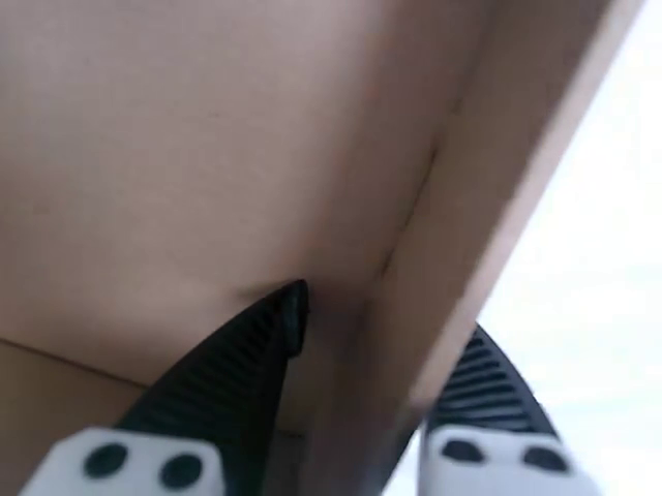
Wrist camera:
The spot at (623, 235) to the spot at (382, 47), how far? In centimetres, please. 9.3 cm
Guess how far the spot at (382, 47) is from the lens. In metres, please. 0.126 m
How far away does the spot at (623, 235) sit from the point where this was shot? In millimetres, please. 145 mm
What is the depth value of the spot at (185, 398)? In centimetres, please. 9.2 cm
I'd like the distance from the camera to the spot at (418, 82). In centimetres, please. 12.9 cm
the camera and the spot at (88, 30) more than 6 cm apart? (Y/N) Y
